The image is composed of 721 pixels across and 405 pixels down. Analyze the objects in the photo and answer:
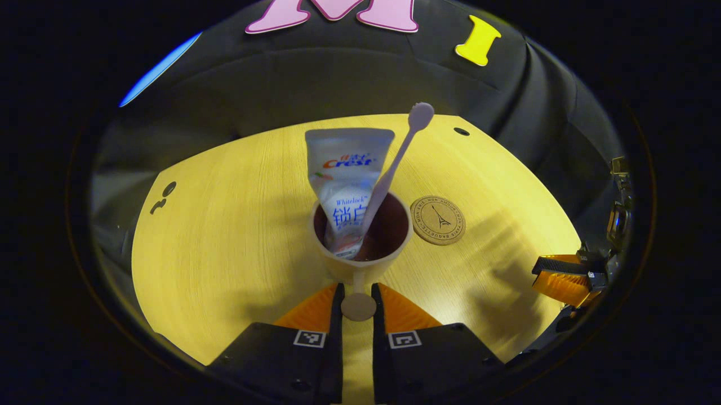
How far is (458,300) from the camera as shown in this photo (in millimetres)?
182

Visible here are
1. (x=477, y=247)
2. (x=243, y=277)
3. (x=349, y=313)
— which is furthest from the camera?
(x=477, y=247)

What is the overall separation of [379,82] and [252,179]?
15.04 inches

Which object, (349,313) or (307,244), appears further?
(307,244)

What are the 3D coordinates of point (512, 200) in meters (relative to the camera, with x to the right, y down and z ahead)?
(0.345, -0.021, 0.299)

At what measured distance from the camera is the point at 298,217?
0.818 ft

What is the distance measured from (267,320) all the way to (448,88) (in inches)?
28.29

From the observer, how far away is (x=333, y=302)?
10.8 centimetres

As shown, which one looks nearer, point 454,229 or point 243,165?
point 454,229

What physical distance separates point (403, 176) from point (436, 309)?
25.1 cm

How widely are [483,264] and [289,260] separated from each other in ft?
0.910

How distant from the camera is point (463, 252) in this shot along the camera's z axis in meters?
0.227

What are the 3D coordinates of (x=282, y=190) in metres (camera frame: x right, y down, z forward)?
(-0.127, -0.033, 0.279)

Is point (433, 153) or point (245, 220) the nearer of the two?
point (245, 220)

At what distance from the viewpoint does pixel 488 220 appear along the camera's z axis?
0.865 ft

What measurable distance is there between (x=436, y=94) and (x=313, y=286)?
0.612m

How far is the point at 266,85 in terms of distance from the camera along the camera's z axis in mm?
252

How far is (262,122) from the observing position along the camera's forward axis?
35.2cm

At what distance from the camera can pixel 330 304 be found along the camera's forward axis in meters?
0.106

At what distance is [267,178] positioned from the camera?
11.66 inches

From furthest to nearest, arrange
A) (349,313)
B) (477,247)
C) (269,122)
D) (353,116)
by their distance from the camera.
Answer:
(353,116)
(269,122)
(477,247)
(349,313)

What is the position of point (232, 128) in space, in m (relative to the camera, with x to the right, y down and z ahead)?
(-0.313, -0.225, 0.322)

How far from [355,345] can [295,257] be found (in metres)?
0.144
